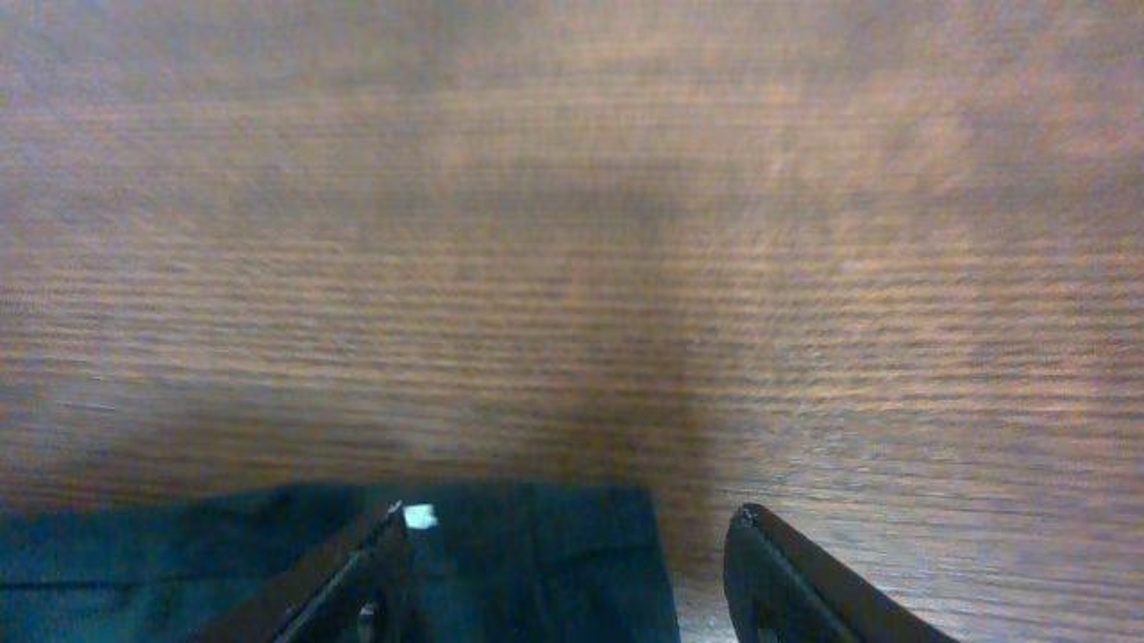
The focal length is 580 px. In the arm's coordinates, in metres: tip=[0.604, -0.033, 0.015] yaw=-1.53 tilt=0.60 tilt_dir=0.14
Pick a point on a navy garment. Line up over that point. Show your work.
Navy garment: at (538, 561)
Going straight down, the gripper lands at: (573, 512)
Offset right in the image ~ -0.006 m
Offset up in the image ~ -0.010 m
Image right, in the arm's axes = (cos(yaw), sin(yaw)) = (cos(-1.53), sin(-1.53)) = (0.041, -0.999)
Image up, in the arm's axes = (-sin(yaw), cos(yaw)) = (0.999, 0.041)
Move = offset right * image right + offset up * image up = -0.006 * (0.041, -0.999) + (-0.010) * (0.999, 0.041) = (-0.010, 0.006) m
New position = tip + move = (0.604, -0.033) + (-0.010, 0.006) = (0.594, -0.027) m
Distance to move = sqrt((-0.010)**2 + 0.006**2) = 0.012 m
Lined up before the move (within 0.02 m)? 0.012 < 0.02, so yes
